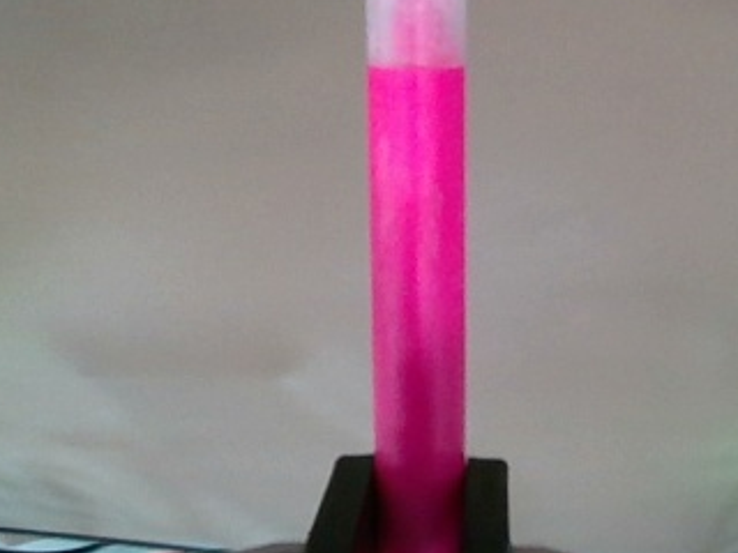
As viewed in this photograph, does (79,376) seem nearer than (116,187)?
No

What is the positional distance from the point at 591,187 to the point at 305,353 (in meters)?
0.265

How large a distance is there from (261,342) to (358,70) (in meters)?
0.267

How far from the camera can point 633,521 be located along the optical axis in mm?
752

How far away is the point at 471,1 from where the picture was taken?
15.17 inches

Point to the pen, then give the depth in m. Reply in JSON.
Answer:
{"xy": [418, 210], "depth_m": 0.131}

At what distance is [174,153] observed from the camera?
510mm

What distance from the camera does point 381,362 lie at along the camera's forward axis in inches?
5.64

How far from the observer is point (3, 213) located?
23.19 inches

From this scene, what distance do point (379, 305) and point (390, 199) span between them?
0.058 feet

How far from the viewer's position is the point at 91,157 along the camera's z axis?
0.527 meters

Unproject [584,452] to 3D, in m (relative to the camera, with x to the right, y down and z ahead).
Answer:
(0.164, 0.133, 0.677)

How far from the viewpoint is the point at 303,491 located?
828 millimetres

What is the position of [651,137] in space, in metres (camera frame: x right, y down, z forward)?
(0.139, -0.068, 0.423)

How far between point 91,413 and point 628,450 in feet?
1.441

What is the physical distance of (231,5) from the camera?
41.8 cm

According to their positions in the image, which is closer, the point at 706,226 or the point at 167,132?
the point at 706,226

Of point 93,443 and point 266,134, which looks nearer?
point 266,134
